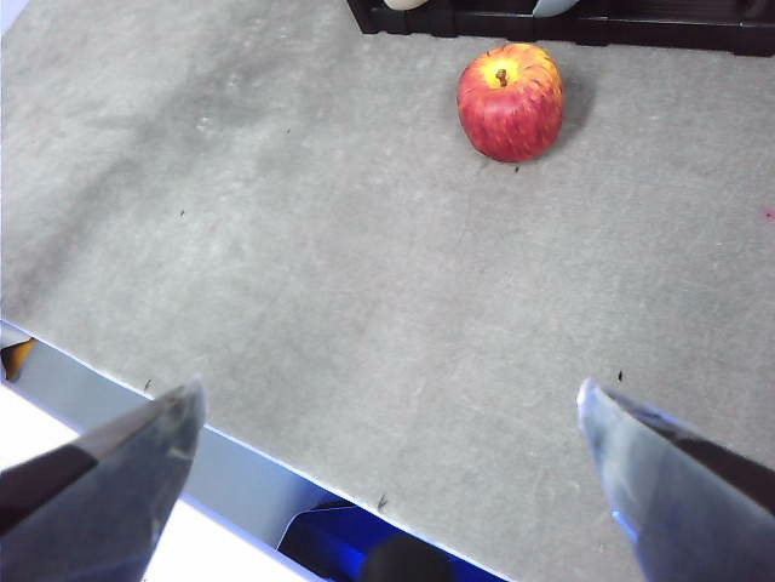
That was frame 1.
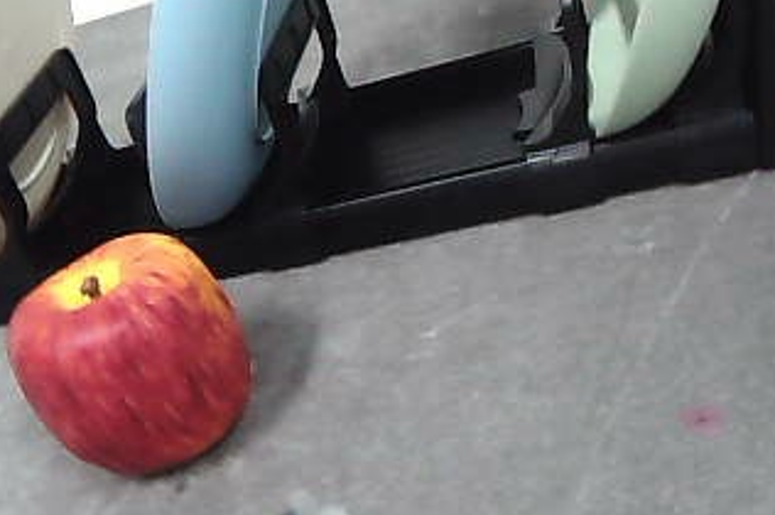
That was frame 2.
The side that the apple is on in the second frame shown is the left.
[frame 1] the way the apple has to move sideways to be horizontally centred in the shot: left.
